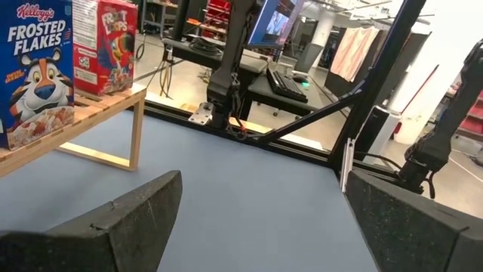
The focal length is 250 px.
Lateral offset direction of the blue cereal box seen at (35, 30) relative to the TCP: left or right? left
Need the vertical delta between the gripper's pointing axis and the blue cereal box seen at (35, 30) in gripper coordinates. In centimeters, please. 7.0 cm up
Distance and direction, both horizontal and vertical, from the gripper's aim to the red box seen at (104, 17), in centimeters? 18.5 cm left; 9.4 cm up
